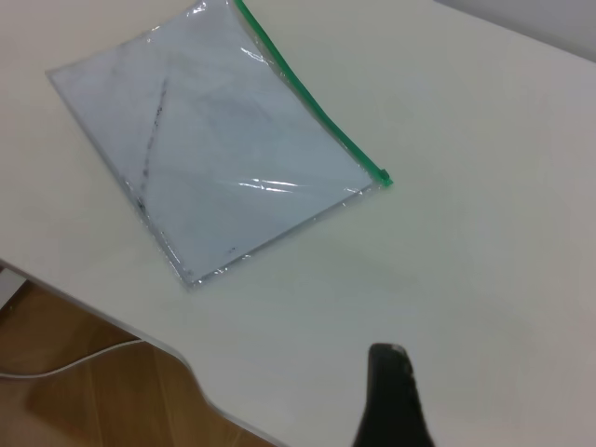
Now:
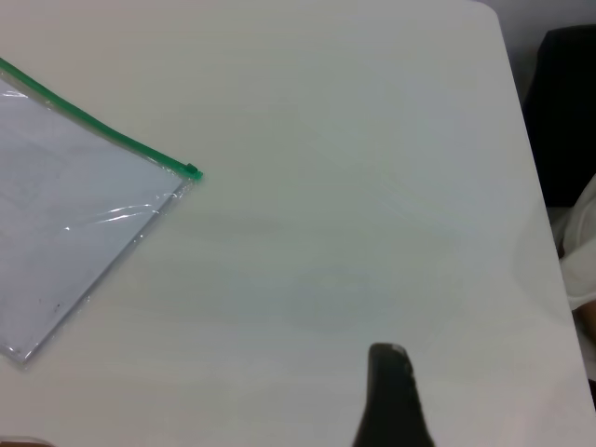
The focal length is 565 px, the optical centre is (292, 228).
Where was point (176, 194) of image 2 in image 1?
[362, 192]
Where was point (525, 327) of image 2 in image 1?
out of view
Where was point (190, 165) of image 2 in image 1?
[384, 171]
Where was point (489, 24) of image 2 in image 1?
out of view
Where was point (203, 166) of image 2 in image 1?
[395, 176]
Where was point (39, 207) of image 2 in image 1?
[246, 161]
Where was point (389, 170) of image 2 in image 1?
[577, 247]
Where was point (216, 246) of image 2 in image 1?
[382, 252]
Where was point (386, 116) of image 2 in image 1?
[593, 193]
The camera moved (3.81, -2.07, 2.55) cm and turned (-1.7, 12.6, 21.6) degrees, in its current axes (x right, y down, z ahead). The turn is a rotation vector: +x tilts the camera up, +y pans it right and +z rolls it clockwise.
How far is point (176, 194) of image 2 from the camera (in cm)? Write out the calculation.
Same point in image 1: (362, 192)
Lens distortion: small
Without the rotation = (362, 192) rotated by (1.7, -12.6, -21.6) degrees = (219, 175)
Shift in x = 219 − 176 = 43 px
Pixels from centre = 219 − 292 = -73 px
Depth = (focal length × move right − pixels from centre × move ahead) ÷ shift = (565 × 3.81 − (-73) × 2.55) ÷ 43 = (2152.65 − (-186.15)) ÷ 43 = 2338.8 ÷ 43 = 54.4 cm
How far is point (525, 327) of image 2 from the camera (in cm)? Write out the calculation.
Same point in image 1: out of view, so can't triangulate
Estimated depth ≈ 50.7 cm
